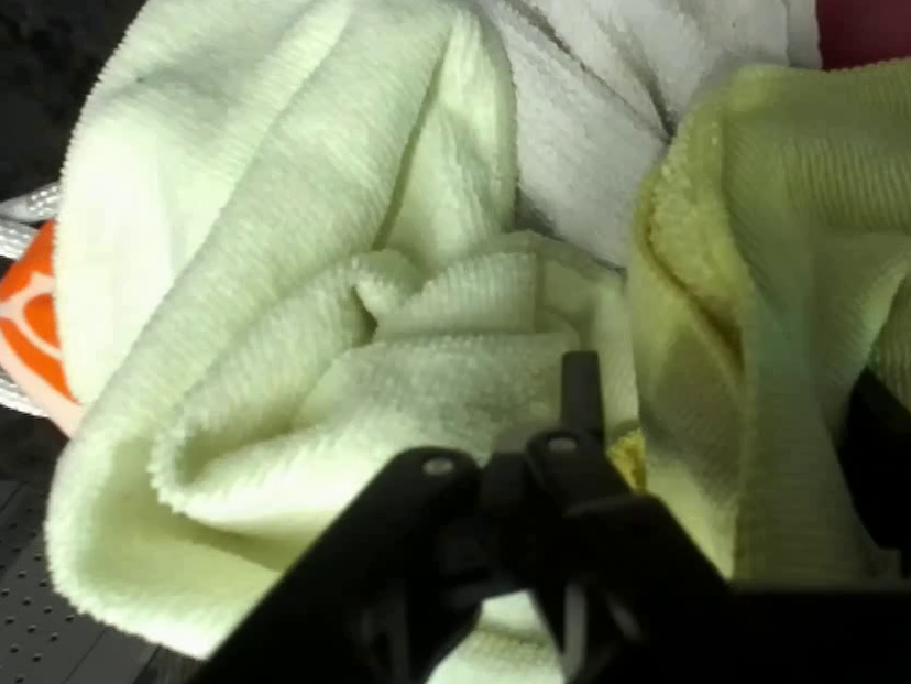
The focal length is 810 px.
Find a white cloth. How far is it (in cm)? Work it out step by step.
Position in the image: (633, 15)
Opposite edges: (517, 111), (817, 46)
Size in pixels = sqrt((817 - 517)^2 + (111 - 46)^2) = 307 px
Real size: about 7.2 cm
Distance = focal length * real size / size in pixels = 810 * 7.2 / 307 = 19.0 cm
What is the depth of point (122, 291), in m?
0.224
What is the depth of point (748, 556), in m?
0.116
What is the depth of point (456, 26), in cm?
19.2
